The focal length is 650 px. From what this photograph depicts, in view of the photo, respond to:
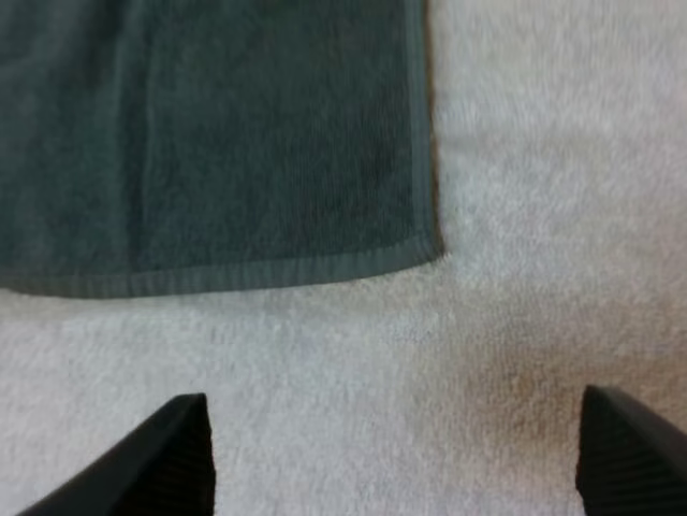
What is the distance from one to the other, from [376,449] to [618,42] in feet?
0.727

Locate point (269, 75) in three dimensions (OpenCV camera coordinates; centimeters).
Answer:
(-4.2, -9.8, 33.6)

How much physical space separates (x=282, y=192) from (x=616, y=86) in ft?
0.546

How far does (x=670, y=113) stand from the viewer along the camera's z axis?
29.7 centimetres

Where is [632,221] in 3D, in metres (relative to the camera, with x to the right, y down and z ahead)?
(0.126, -0.021, 0.296)

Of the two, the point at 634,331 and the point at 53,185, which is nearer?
the point at 634,331

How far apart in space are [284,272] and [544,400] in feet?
0.454

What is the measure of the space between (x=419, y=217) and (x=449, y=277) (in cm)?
3.2

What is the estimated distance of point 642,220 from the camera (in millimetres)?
295

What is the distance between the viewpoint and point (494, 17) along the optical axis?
0.321 metres

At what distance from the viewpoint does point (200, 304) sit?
1.120ft

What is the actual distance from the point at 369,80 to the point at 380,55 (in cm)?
1.8

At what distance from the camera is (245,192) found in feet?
1.115

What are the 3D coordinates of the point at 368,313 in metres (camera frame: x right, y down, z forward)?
(0.009, 0.022, 0.320)

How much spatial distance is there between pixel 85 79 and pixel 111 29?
0.102 ft

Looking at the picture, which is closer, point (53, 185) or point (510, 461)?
point (510, 461)

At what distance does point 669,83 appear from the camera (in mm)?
298

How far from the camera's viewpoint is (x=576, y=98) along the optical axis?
1.008ft

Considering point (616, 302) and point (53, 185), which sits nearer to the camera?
point (616, 302)

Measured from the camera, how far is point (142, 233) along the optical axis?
1.157 feet

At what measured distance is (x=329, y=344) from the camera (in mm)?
323
